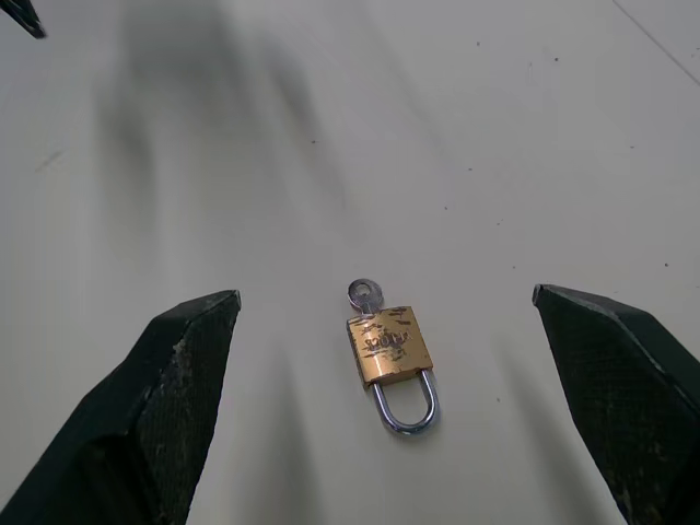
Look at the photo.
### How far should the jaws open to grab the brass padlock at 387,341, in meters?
0.025m

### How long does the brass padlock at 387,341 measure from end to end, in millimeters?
60mm

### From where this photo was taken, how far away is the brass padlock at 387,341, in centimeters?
15.3cm

